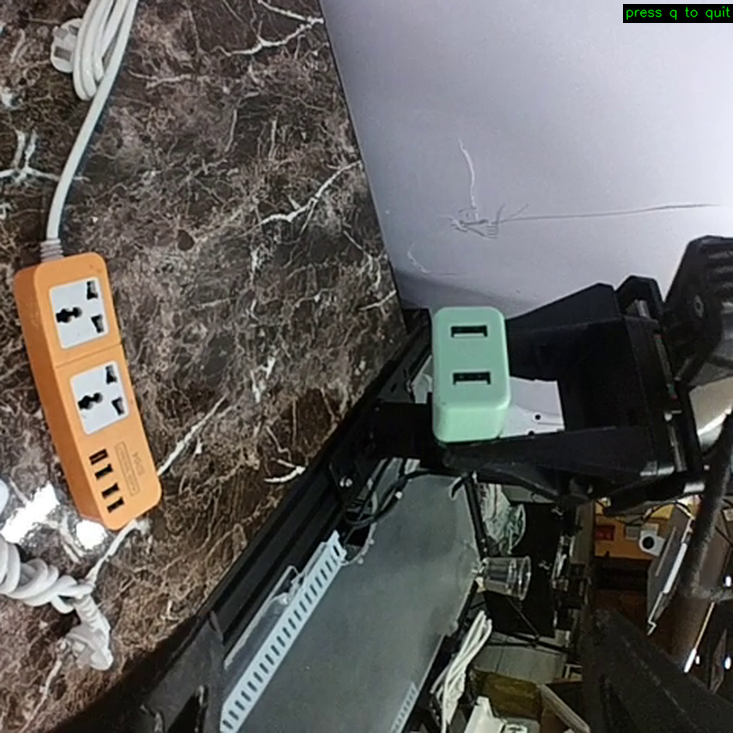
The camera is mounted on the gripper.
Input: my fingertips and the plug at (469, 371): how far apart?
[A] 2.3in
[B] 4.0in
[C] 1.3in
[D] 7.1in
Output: B
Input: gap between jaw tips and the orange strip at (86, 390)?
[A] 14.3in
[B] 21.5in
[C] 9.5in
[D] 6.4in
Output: C
